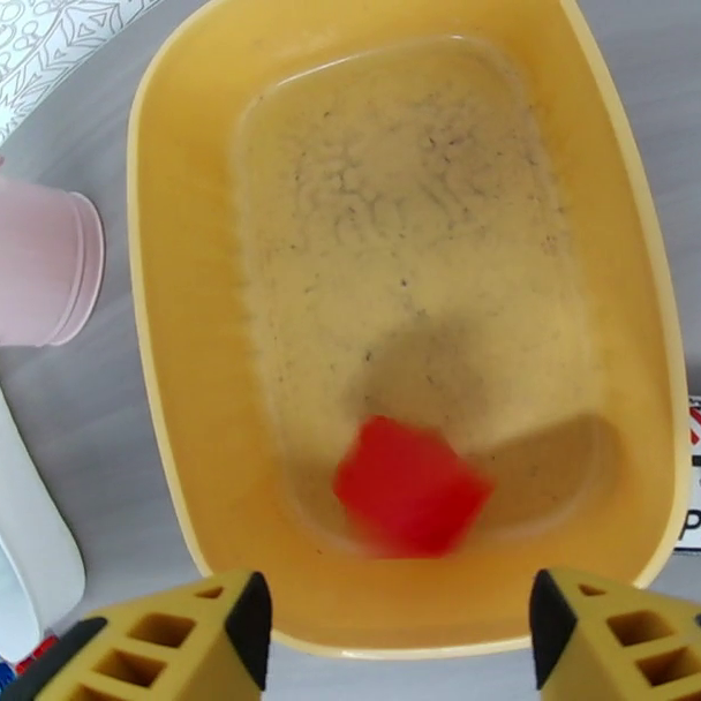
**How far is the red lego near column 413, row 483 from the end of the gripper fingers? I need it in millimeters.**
around 78 millimeters

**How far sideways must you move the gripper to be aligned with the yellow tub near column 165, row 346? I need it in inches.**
3.3 inches left

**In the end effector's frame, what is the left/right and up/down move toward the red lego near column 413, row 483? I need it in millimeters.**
1 millimeter left, then 32 millimeters down

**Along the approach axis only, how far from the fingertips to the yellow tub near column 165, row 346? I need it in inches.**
around 2.9 inches

